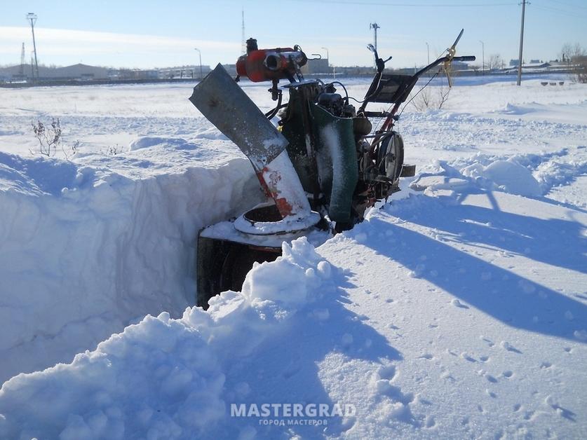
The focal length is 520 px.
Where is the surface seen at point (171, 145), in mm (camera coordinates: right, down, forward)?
(-1451, -889, 6200)

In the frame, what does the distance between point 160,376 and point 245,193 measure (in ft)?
12.8

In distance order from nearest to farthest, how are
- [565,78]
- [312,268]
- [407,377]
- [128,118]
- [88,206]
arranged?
1. [407,377]
2. [312,268]
3. [88,206]
4. [128,118]
5. [565,78]

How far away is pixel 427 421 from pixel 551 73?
6057 cm

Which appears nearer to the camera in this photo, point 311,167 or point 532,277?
point 532,277

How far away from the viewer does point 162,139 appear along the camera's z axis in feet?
21.6

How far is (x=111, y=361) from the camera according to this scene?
6.67 feet

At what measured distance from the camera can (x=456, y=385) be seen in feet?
6.75

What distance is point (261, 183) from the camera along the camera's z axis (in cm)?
466

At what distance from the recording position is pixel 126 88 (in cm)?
3995

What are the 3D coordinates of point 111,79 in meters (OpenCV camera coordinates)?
(-20.62, -15.96, 59.17)

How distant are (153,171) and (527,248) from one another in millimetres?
3348

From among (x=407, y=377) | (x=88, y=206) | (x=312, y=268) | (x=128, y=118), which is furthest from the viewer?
(x=128, y=118)

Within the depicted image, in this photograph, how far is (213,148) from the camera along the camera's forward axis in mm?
6489

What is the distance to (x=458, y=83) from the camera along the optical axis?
41147mm

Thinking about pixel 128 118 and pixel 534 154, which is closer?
pixel 534 154

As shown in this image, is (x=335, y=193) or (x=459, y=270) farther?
(x=335, y=193)

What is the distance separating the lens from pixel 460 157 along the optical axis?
28.9 ft

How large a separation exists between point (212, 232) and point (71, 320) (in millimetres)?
1481

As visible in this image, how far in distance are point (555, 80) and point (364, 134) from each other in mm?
42643

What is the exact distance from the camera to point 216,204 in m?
5.43

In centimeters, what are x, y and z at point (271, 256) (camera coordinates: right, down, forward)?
(-21, 34, 487)

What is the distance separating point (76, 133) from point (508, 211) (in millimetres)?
12243
